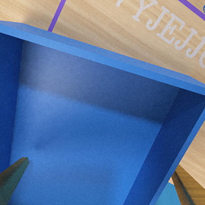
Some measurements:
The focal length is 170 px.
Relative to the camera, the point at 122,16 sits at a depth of 99 millimetres.
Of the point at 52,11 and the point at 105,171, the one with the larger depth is the point at 105,171.
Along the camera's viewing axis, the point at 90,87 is 112 millimetres out.
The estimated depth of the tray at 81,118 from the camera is 122 millimetres.
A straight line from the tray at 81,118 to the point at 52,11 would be 69 millimetres long.
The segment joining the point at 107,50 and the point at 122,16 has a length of 21 millimetres.
